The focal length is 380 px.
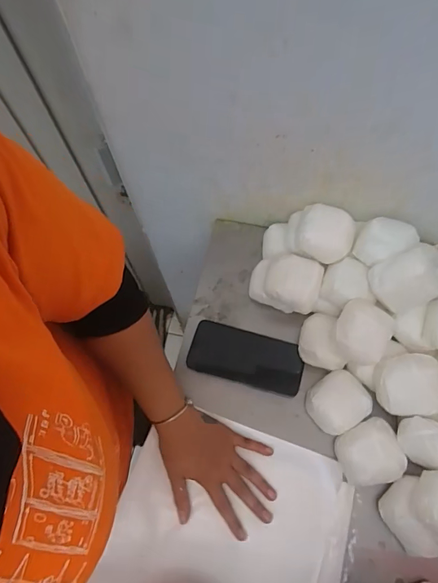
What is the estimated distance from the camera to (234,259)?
0.648 meters

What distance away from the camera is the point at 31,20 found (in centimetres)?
47.8

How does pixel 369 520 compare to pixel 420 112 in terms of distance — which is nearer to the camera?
pixel 420 112

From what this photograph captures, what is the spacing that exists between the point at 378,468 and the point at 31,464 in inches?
16.54

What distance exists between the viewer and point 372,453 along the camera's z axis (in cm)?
47.6

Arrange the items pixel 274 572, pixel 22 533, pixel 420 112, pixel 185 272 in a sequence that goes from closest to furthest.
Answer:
pixel 22 533
pixel 420 112
pixel 274 572
pixel 185 272

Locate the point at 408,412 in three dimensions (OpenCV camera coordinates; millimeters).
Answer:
(250, 159, 488)

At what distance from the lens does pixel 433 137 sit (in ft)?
1.428

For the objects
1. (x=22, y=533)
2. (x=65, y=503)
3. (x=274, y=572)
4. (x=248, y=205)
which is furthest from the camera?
(x=248, y=205)

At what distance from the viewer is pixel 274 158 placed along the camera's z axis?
1.695 feet

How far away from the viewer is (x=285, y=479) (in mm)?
505

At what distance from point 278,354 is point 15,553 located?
0.415 metres

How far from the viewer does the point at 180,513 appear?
491mm

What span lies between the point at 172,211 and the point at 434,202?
42.0 cm

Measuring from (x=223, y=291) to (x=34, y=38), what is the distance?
0.427 metres

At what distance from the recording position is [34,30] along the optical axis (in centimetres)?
49.1

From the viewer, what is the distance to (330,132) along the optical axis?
18.18 inches

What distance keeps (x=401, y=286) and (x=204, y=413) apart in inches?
12.39

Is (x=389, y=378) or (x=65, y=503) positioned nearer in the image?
(x=65, y=503)

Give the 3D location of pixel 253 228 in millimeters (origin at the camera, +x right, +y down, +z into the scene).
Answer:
(60, -111, 661)

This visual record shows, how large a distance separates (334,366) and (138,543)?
0.342 meters

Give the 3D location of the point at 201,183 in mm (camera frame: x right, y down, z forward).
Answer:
(-26, -168, 594)

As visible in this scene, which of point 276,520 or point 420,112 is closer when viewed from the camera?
point 420,112
